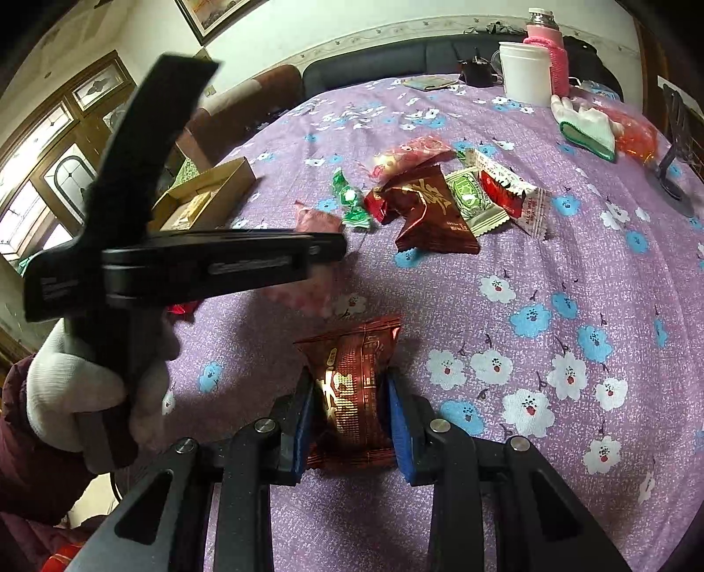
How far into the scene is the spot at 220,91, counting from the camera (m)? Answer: 1.720 metres
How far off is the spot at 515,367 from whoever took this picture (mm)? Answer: 109 millimetres
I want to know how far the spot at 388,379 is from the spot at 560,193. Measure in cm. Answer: 19.6 centimetres
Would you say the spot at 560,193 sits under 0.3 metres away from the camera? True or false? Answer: true
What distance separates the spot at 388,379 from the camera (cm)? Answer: 10.9 centimetres
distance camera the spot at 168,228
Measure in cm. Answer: 35.9 centimetres
